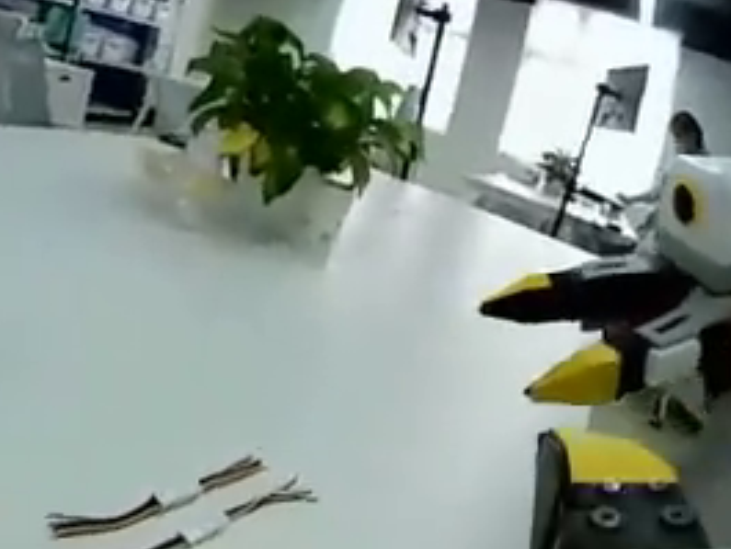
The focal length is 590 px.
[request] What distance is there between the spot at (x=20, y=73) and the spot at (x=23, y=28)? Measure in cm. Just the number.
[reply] 23.9
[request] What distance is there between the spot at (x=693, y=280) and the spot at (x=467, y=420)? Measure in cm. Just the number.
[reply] 29.2
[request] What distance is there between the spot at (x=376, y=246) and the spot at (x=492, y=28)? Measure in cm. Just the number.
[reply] 512.5
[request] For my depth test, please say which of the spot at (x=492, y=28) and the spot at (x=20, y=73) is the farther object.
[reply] spot at (x=492, y=28)
